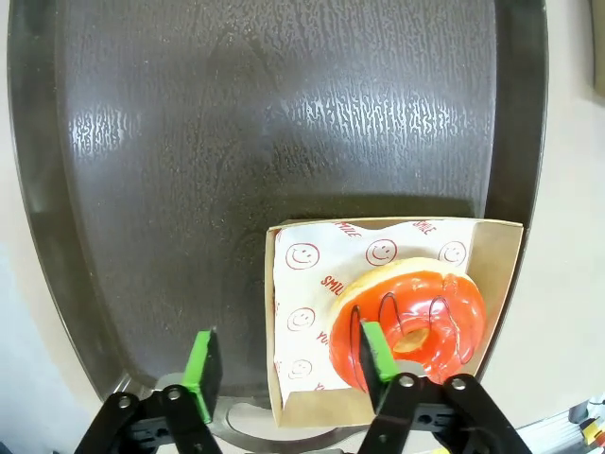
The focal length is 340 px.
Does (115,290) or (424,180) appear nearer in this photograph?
(424,180)

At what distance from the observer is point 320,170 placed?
0.179m

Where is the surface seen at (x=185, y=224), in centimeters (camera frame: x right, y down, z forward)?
(-6.3, -0.5, 18.8)

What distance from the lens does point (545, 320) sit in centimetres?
23.1

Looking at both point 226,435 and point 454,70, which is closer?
point 454,70

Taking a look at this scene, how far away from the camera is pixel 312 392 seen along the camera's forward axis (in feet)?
0.692

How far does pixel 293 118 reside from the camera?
16.8 cm

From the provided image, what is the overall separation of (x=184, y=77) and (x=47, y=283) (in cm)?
14.7

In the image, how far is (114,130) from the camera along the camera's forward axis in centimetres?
16.6

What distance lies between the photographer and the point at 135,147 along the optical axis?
17.0 centimetres

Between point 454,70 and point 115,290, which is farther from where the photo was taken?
point 115,290

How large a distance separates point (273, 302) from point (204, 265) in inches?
2.02

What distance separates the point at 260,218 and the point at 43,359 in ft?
0.813

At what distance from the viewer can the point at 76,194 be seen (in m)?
0.178

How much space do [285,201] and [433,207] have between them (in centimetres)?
8.4

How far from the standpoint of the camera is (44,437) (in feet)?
0.975

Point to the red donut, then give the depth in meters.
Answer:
(421, 317), 0.168 meters

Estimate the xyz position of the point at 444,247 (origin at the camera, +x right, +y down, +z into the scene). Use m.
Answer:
(0.081, 0.007, 0.176)
